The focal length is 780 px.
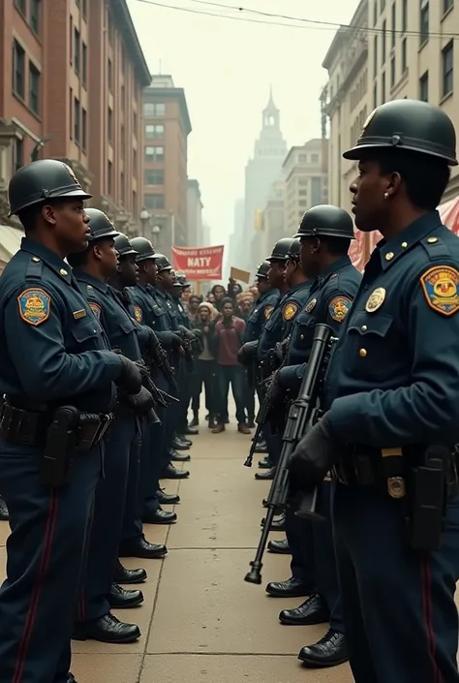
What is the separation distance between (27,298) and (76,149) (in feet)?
96.4

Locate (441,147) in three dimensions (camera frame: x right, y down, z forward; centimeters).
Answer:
(66, -61, 244)

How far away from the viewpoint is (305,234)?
183 inches

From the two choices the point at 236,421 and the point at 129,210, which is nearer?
the point at 236,421

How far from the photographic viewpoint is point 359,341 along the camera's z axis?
241 centimetres

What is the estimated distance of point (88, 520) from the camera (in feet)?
10.6

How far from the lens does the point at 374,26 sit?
41062mm

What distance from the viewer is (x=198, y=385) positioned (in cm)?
1271

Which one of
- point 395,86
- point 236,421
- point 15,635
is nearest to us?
point 15,635

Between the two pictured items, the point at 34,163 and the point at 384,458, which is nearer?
the point at 384,458

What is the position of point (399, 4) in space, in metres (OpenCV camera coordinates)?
(7.39, -14.65, 33.81)

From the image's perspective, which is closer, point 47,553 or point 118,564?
point 47,553

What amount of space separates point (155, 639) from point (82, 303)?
2.00 meters

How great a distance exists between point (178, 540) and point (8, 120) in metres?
17.7

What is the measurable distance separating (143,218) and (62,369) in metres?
22.1

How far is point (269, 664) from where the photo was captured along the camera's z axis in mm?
3939

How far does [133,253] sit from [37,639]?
3.52 metres

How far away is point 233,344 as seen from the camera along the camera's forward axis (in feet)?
40.7

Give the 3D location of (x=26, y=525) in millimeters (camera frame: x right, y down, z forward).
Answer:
(-797, 723, 3055)

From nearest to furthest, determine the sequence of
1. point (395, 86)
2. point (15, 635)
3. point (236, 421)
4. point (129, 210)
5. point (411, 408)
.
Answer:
point (411, 408) < point (15, 635) < point (236, 421) < point (395, 86) < point (129, 210)

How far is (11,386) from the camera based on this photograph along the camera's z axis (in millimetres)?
3105

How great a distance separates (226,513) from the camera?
7.16 meters

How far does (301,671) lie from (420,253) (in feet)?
7.98
